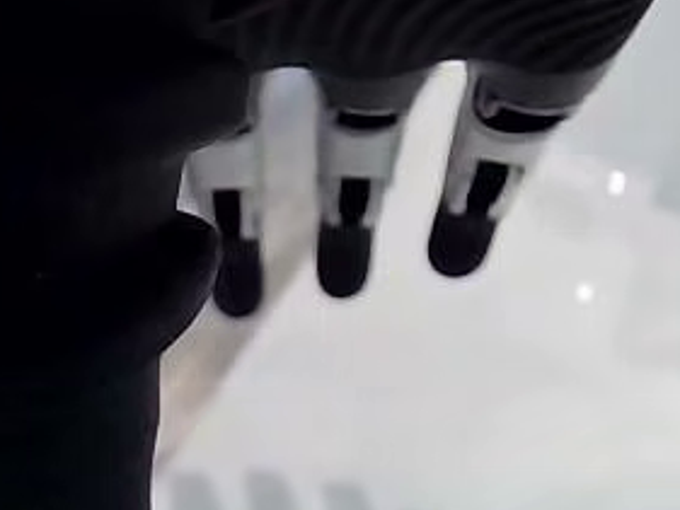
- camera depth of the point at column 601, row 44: 0.088 m
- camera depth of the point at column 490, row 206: 0.134 m
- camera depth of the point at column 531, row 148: 0.121 m
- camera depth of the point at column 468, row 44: 0.085 m
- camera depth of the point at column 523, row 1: 0.078 m
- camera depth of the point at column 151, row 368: 0.062 m
